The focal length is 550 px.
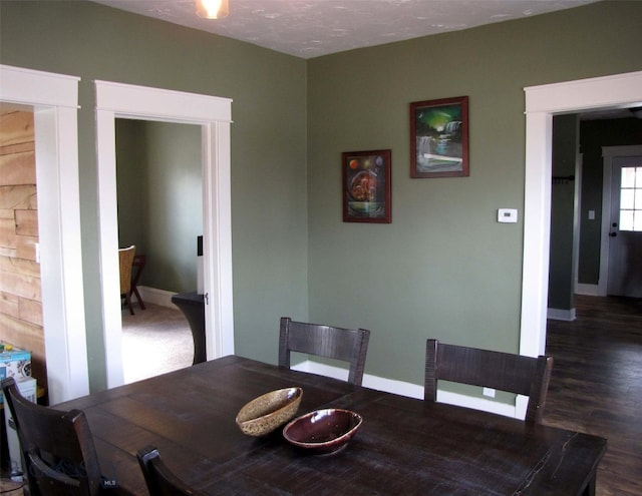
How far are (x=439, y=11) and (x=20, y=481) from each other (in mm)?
3393

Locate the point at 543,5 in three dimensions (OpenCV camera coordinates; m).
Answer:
(1.24, -1.35, 3.05)

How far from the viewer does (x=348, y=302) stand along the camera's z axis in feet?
13.7

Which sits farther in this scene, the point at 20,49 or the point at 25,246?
the point at 25,246

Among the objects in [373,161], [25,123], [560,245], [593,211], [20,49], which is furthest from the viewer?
[593,211]

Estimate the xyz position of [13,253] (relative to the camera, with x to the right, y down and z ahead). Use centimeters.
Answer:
(-190, 3, 339)

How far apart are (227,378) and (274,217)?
2.01m

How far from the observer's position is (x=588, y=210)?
7.77 m

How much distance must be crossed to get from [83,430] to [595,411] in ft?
11.5

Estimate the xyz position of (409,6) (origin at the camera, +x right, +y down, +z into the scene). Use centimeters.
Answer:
(49, -133, 302)

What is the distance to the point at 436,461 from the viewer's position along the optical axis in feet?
4.88

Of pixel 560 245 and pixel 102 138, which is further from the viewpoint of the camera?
pixel 560 245

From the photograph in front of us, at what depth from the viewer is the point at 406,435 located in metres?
1.65

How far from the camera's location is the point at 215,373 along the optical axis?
2.27m

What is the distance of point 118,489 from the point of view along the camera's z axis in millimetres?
1378

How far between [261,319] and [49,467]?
8.45 feet

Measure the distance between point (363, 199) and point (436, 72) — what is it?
39.7 inches

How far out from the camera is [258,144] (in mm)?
3904

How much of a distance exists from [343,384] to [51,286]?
179 cm

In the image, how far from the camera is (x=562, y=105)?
124 inches

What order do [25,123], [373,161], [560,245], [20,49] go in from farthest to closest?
[560,245] → [373,161] → [25,123] → [20,49]

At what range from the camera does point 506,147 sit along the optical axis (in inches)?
134
